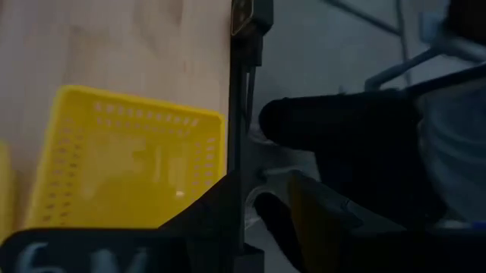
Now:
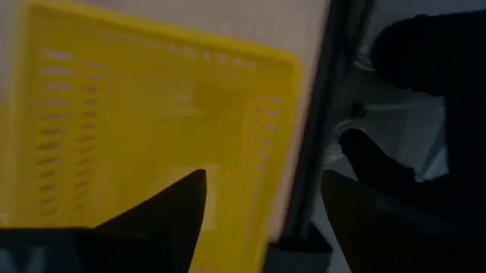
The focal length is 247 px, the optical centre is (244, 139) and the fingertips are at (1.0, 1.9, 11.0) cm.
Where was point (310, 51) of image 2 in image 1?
[223, 116]
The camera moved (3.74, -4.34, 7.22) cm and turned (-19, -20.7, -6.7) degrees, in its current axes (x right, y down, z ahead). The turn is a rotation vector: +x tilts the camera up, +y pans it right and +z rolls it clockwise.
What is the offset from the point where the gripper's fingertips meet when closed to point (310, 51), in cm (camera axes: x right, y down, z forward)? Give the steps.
Same point in image 1: (223, 116)
Lens distortion: small, but there's too little parallax to triangulate reliably
Estimated depth ≈ 16.7 cm
Right of the camera = (x - centre x) × depth / focal length = (310 - 244) × 16.7 / 247 = 4.5 cm
Down from the camera = (y - centre y) × depth / focal length = (51 - 139) × 16.7 / 247 = -5.9 cm
From the fingertips = (right, down, depth) - fingertips = (4.5, -5.9, 16.7) - (1.0, 1.9, 11.0) = (3.5, -7.8, 5.7) cm
Between the fingers? no
